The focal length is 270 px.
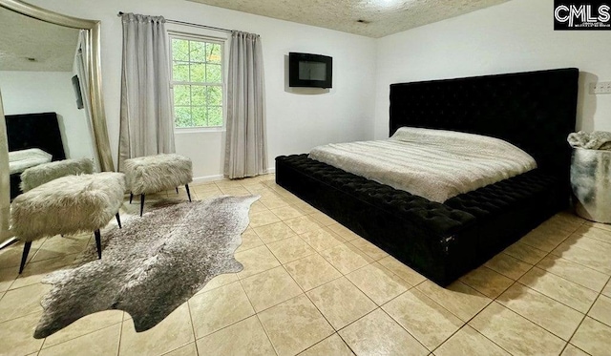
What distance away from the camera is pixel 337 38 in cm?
471

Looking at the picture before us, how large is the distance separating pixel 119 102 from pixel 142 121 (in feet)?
1.02

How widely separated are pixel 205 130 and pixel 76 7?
71.0 inches

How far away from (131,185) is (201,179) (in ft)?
4.01

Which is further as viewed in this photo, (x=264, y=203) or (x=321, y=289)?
(x=264, y=203)

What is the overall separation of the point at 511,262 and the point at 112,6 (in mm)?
4543

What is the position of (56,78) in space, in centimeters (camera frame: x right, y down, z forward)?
(-223, -89, 243)

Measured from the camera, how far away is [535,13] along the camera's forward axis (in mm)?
3029

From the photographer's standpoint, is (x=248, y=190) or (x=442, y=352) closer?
(x=442, y=352)

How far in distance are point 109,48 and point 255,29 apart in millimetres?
1847

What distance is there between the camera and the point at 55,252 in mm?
2057

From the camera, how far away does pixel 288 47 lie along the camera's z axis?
14.0 ft

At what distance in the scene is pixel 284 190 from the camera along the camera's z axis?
11.9 ft

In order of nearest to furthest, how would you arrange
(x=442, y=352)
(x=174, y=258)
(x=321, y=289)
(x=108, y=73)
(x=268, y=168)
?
(x=442, y=352) < (x=321, y=289) < (x=174, y=258) < (x=108, y=73) < (x=268, y=168)

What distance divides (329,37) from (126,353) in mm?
4815

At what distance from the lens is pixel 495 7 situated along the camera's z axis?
337cm

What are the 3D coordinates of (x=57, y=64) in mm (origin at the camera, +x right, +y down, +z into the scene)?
(-2261, -1037, 2480)

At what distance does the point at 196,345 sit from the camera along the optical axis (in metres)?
1.25

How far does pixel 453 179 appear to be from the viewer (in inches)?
84.0

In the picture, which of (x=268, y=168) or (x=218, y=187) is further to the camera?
(x=268, y=168)

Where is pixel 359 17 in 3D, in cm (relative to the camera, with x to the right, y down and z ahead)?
(79, -235, 398)

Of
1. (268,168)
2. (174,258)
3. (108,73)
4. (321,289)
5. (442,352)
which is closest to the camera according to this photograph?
(442,352)

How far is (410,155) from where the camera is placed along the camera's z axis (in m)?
3.06
